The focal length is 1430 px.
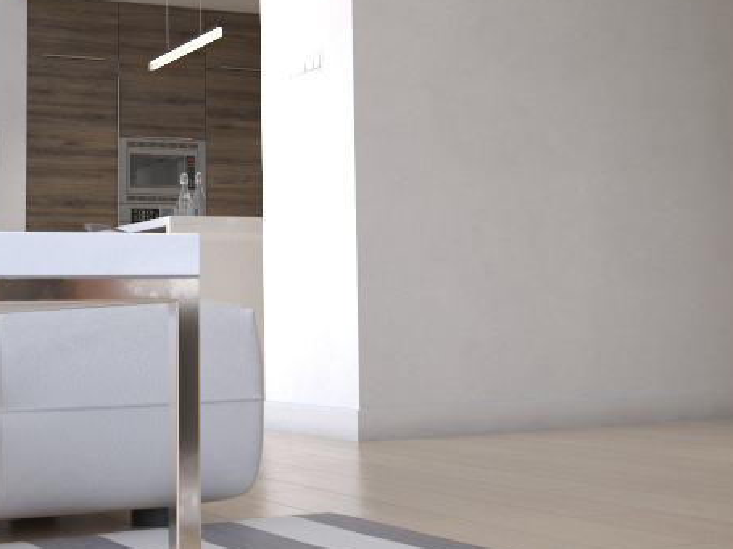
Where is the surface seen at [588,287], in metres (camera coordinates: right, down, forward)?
(0.78, 0.04, 5.03)

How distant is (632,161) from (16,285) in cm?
428

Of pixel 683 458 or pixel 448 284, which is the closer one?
pixel 683 458

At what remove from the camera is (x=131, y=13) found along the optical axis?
9.31 m

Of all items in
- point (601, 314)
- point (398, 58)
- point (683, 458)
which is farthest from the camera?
point (601, 314)

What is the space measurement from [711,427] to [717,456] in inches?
39.8

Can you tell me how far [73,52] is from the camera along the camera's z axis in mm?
9121

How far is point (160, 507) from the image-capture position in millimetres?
2738

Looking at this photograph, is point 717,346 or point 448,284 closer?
point 448,284

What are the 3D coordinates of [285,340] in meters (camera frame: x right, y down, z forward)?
(-0.28, 0.23, 5.10)

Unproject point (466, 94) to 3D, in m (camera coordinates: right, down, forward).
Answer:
(0.34, -0.61, 4.83)

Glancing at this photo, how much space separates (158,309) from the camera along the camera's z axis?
2.68m

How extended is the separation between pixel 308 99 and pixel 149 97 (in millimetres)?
4616

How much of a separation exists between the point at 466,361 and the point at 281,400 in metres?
0.74

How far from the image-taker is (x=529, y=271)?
4.92 m

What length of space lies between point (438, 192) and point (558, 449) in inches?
41.3

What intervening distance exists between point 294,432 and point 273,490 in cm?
171

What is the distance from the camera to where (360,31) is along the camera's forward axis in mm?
4651

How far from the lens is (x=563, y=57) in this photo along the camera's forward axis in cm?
502

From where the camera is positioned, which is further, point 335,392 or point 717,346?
point 717,346

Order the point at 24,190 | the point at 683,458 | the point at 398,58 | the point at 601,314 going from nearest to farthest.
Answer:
the point at 683,458 < the point at 398,58 < the point at 601,314 < the point at 24,190

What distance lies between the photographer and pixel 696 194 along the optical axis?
17.3 ft

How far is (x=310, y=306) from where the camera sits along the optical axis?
16.1ft
